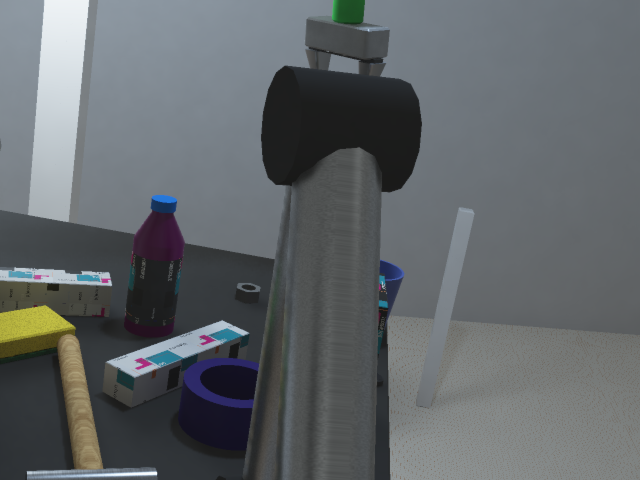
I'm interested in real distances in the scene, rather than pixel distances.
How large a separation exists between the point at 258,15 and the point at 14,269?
2.367 meters

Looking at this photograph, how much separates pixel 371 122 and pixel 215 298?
776 millimetres

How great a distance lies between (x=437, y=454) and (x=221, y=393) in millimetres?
1979

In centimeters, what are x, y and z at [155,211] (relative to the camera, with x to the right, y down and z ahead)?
(-19.5, -3.4, 113.4)

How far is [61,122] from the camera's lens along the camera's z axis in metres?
2.304

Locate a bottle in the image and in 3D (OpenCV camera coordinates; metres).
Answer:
(155,272), at (-0.196, 0.039, 1.137)

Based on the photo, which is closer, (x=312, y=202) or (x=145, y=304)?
(x=312, y=202)

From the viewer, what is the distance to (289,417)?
0.527m

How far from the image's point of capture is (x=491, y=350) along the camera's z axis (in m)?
3.731

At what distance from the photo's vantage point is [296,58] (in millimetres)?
3470

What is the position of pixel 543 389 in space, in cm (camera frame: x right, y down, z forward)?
(81.0, 54.2, 346.8)

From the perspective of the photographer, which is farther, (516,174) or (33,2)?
(516,174)

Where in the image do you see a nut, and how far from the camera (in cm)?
[247,293], 131.2 cm

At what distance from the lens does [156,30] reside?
3.340m

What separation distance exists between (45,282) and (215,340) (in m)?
0.230

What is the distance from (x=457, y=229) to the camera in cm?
297.9

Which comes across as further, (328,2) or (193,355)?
(328,2)

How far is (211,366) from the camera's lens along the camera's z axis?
1.011 m

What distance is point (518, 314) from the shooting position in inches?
158.22
